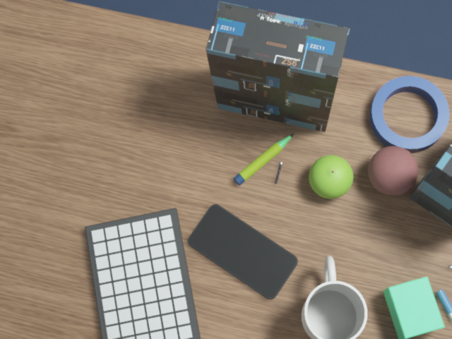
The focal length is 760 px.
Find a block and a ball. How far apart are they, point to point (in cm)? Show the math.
Block: at (413, 308), depth ≈ 97.2 cm
Ball: at (393, 170), depth ≈ 100.0 cm
Difference across the image ≈ 17.7 cm
Depth difference = 100.0 − 97.2 = 2.8 cm
Straight-line distance = √(difference across the image² + depth difference²) = √(17.7² + 2.8²) = 17.9 cm
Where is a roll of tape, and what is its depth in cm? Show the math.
Pixel: (418, 89)
Edge pixels: (372, 103), (447, 123)
Apparent size = √((447 − 372)² + (123 − 103)²) = 78 px
Real size ≈ 10.6 cm
Depth = focal length × real size / apparent size = 760 × 10.6 / 78 = 103.3 cm
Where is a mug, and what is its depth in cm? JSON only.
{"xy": [334, 308], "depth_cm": 102.2}
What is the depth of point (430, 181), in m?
0.942
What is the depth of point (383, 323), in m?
1.018
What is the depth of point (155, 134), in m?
1.100
